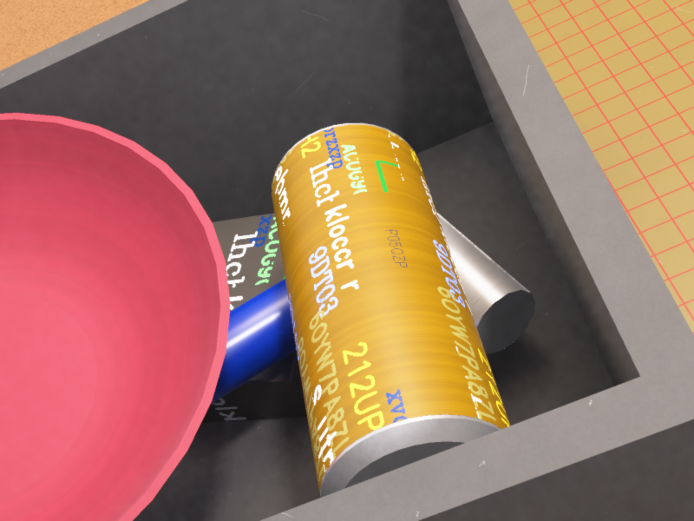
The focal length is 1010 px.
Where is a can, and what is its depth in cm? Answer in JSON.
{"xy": [376, 308], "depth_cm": 27.3}
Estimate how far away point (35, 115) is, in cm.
36.2
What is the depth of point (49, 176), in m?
0.368
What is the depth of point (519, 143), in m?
0.312
